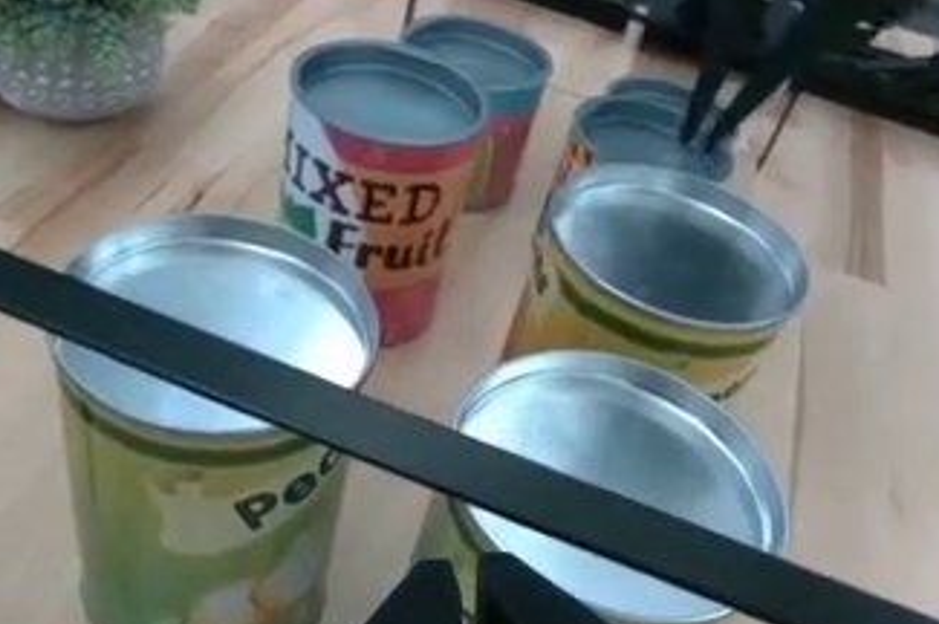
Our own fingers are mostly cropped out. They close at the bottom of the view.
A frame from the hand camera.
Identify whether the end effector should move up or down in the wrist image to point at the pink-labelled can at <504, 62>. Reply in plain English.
Up, in the image.
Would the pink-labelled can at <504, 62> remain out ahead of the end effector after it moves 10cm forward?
yes
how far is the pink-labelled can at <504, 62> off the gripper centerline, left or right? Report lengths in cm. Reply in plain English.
Maybe 4.2cm right.
